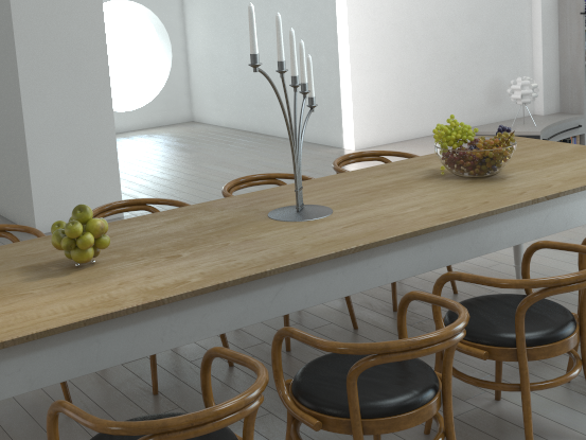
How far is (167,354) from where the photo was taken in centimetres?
457

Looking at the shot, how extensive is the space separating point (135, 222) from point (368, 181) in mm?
1102

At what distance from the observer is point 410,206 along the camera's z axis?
3818 mm

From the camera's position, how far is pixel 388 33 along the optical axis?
30.6 feet

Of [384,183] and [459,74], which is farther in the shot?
[459,74]

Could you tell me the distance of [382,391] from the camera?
9.54 feet

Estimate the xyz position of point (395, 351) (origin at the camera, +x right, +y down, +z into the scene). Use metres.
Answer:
(0.28, 0.36, 2.66)

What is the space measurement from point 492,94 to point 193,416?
856 cm

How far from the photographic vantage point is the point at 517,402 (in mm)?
3883

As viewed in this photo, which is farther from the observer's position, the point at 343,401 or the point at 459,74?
the point at 459,74

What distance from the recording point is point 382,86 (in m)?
9.40

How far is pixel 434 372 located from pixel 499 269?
255cm

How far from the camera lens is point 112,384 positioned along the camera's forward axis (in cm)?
428

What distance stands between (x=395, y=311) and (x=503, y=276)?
2.63 feet

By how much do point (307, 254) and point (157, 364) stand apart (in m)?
1.50

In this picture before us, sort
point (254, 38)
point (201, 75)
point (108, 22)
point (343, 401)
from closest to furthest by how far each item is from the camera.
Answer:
point (343, 401) → point (254, 38) → point (201, 75) → point (108, 22)

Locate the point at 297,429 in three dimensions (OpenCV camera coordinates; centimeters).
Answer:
(1, 67, 308)

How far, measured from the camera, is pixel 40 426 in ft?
12.9

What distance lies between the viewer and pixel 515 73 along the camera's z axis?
34.3 feet

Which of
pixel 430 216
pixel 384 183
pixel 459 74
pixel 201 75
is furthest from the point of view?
pixel 201 75

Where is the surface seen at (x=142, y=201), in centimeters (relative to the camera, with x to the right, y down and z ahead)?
(-74, -9, 458)

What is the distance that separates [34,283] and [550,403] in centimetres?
208
